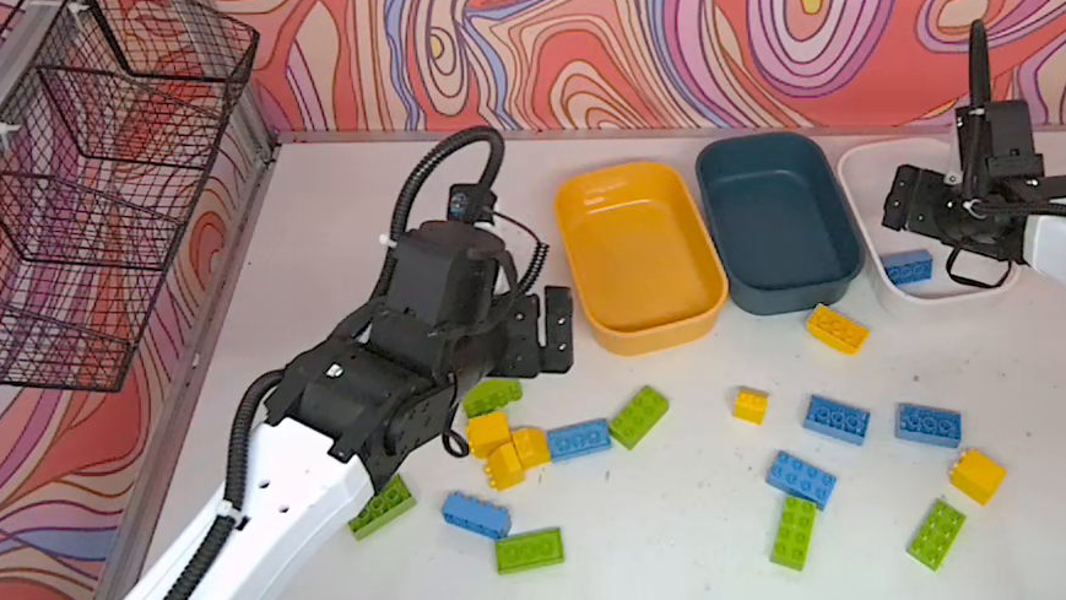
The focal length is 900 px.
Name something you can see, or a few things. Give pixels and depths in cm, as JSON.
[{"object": "yellow sloped lego near bins", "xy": [833, 328], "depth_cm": 102.5}, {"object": "yellow lego", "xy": [975, 475], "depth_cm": 90.9}, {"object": "dark teal plastic bin", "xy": [786, 205], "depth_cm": 114.3}, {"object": "yellow plastic bin", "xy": [649, 266], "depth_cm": 110.1}, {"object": "yellow lego cluster block two", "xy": [526, 449], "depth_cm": 91.8}]
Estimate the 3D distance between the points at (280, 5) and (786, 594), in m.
0.904
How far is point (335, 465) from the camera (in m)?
0.484
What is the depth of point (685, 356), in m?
1.018
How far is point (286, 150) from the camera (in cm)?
125.9
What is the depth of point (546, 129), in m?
1.283
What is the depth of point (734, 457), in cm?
94.0
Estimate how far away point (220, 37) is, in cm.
88.2
